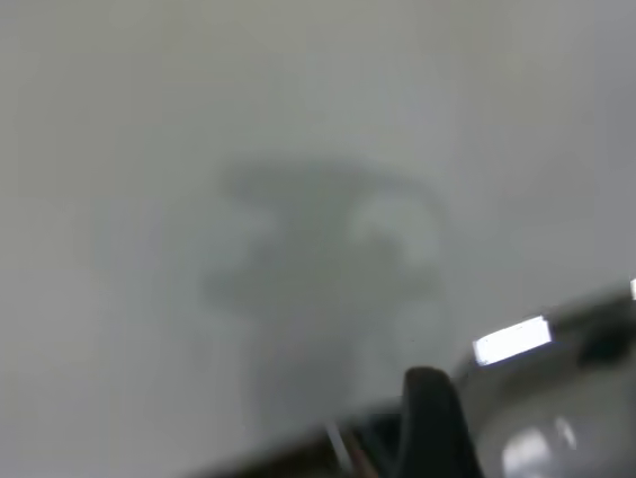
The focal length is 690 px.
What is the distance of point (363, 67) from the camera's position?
1.674ft

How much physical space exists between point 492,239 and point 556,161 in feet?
0.24

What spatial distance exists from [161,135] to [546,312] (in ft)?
1.04

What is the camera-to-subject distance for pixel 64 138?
526 millimetres

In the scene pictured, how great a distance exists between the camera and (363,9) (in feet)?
1.66

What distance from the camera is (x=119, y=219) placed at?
0.53 meters

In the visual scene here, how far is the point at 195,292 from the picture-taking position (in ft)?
1.75

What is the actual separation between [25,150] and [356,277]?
0.883 ft

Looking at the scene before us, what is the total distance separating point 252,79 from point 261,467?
300 millimetres

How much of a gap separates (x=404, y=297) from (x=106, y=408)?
251 mm

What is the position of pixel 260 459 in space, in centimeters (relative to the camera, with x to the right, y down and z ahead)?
(-4.6, 17.5, 54.4)

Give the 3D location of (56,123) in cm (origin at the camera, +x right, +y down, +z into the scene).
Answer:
(-19.7, -8.7, 52.6)

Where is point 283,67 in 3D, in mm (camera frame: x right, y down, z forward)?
(-26, -127, 513)

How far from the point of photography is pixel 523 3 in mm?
501

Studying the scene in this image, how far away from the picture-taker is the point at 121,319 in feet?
1.76

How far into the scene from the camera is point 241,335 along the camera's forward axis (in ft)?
1.75

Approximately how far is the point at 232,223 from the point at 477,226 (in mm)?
185

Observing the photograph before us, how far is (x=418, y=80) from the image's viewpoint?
50.9cm
